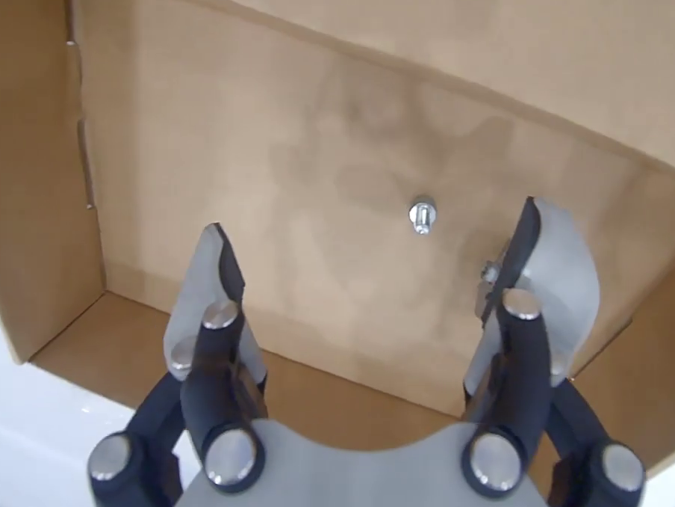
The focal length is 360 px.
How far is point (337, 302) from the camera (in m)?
0.211
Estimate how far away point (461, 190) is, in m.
0.165
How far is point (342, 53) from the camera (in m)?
0.144
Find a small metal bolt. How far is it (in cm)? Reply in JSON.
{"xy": [424, 218], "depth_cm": 16.7}
